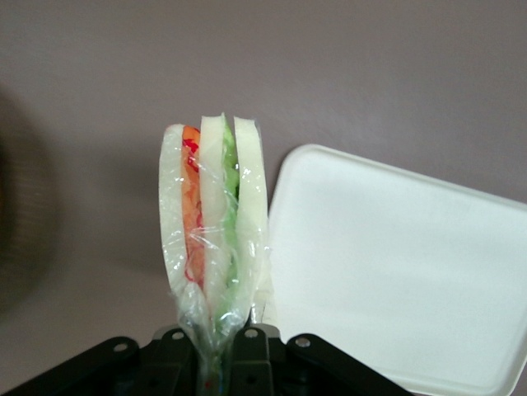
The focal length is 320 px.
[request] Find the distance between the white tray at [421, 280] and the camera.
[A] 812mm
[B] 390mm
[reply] [B]
